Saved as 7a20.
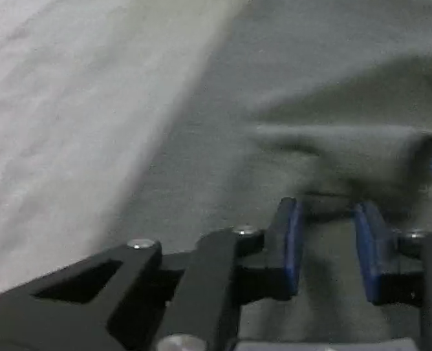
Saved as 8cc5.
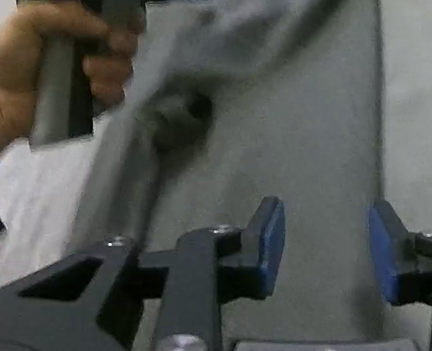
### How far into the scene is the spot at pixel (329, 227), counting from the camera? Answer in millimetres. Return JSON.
{"estimate_mm": 226}

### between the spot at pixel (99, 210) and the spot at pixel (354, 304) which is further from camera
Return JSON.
{"estimate": "spot at pixel (99, 210)"}

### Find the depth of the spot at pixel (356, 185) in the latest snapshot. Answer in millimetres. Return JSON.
{"estimate_mm": 226}

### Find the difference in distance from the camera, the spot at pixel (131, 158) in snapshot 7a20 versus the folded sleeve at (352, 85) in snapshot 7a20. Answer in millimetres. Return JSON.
{"estimate_mm": 64}

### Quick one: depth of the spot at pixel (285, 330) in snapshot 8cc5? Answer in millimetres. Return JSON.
{"estimate_mm": 212}

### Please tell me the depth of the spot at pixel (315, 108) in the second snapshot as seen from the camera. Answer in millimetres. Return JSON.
{"estimate_mm": 273}

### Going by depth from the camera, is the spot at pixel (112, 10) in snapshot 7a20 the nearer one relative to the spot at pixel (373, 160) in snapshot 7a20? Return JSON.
{"estimate": false}

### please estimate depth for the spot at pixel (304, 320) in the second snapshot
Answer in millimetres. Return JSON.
{"estimate_mm": 208}

